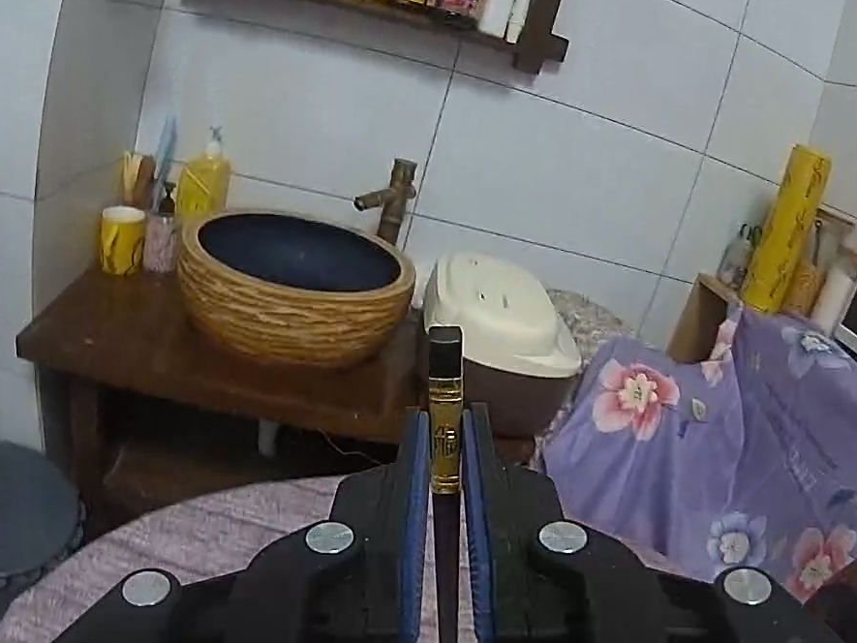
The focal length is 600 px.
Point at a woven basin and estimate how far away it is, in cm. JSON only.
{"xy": [323, 315], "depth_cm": 78.9}
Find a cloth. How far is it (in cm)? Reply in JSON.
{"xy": [770, 454], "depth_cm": 94.5}
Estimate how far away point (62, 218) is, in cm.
80.0
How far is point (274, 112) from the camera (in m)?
1.089
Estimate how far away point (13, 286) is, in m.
0.729
